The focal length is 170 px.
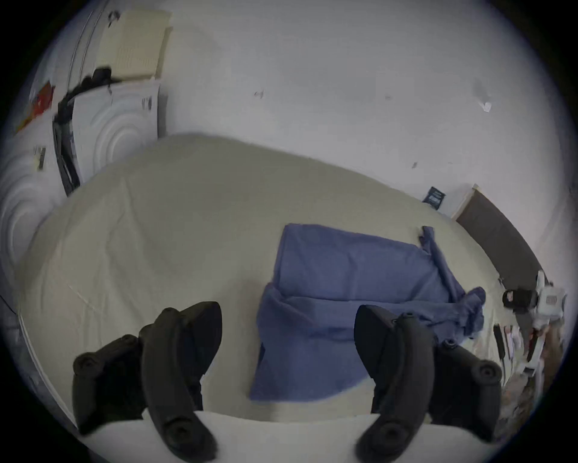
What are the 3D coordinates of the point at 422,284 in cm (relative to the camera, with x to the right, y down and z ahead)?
(30.9, 12.0, 30.5)

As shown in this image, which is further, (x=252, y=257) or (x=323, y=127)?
(x=323, y=127)

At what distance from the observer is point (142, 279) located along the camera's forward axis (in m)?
0.190

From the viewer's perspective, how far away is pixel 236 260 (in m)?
0.268

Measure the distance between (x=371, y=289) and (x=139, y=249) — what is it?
41.9 cm

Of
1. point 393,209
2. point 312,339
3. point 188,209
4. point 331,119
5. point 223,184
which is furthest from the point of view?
point 331,119

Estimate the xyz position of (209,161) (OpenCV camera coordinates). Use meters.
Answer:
(-0.272, -0.243, 0.512)

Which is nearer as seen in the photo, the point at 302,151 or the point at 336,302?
the point at 336,302

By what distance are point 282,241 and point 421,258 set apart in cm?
38.6

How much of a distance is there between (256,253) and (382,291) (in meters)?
0.243

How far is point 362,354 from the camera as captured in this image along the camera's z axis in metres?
0.078

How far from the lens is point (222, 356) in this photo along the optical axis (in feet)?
0.523

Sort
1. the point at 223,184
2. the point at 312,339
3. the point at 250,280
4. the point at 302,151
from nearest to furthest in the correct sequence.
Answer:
the point at 312,339, the point at 250,280, the point at 223,184, the point at 302,151

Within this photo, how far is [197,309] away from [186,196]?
14.02 inches

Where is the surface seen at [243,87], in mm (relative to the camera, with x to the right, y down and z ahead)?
(-239, -751, 655)

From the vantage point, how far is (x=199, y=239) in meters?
0.275

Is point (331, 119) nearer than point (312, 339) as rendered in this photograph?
No

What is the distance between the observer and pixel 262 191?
1.435ft

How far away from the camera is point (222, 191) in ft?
1.300

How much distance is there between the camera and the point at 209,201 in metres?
0.357

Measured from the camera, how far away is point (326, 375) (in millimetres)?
167

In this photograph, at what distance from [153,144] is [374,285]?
0.984m

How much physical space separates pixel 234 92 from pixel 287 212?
79.9 cm
